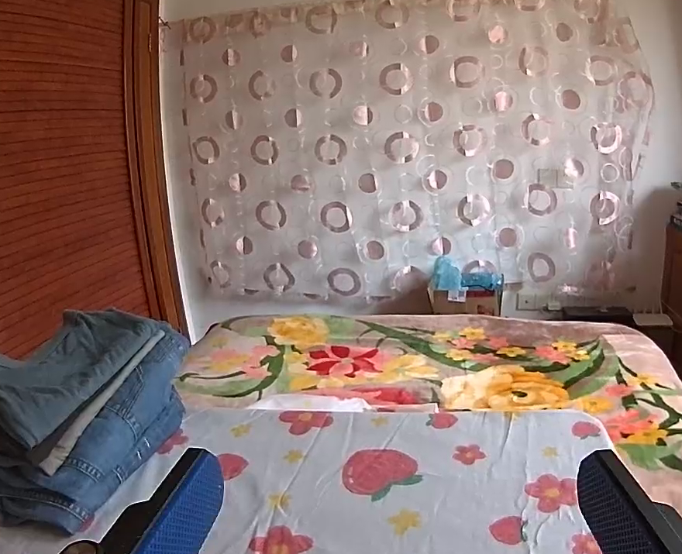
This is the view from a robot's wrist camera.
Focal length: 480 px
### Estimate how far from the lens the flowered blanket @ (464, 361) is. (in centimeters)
about 134.1 cm

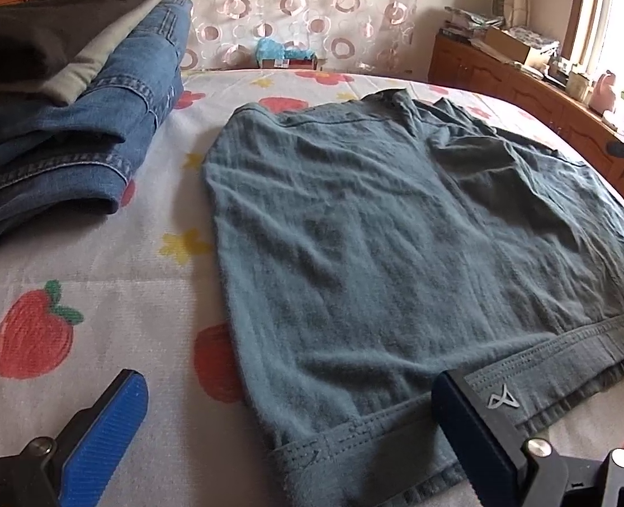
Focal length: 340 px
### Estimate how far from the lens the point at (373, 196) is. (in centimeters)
about 19.5 cm

